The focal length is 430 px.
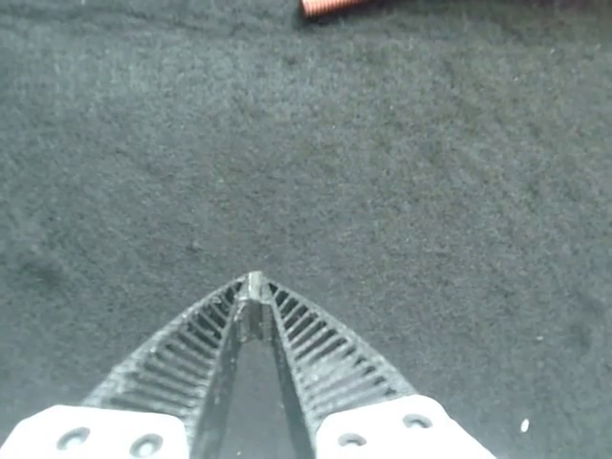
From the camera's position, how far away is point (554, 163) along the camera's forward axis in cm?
15.6

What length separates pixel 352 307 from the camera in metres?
0.137

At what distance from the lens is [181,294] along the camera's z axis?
0.132 m

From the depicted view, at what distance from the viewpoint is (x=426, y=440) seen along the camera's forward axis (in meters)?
0.070

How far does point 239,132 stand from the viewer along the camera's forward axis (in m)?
0.141

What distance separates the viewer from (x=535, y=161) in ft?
0.509

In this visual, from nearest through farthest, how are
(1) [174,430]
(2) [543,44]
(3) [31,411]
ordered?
(1) [174,430]
(3) [31,411]
(2) [543,44]

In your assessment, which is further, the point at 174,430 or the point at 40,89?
the point at 40,89

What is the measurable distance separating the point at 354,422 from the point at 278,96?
0.346 ft

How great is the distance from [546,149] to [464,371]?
84 mm

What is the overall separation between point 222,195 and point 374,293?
5.7 centimetres

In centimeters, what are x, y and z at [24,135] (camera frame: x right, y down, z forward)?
(-8.3, -2.7, 13.3)

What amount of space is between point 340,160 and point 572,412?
114 millimetres

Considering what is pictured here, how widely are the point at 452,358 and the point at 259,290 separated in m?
0.070

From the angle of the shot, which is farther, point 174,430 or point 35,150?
point 35,150

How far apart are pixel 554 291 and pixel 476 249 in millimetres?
32

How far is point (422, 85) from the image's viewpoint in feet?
0.501

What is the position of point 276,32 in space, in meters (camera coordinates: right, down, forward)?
(-0.007, -0.065, 0.148)

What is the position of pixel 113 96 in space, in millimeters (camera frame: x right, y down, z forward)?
(-58, -40, 138)

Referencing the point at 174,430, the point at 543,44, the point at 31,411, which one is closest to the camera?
the point at 174,430

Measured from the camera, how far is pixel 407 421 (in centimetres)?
7.5

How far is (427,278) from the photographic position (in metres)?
0.142

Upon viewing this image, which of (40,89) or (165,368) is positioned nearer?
(165,368)
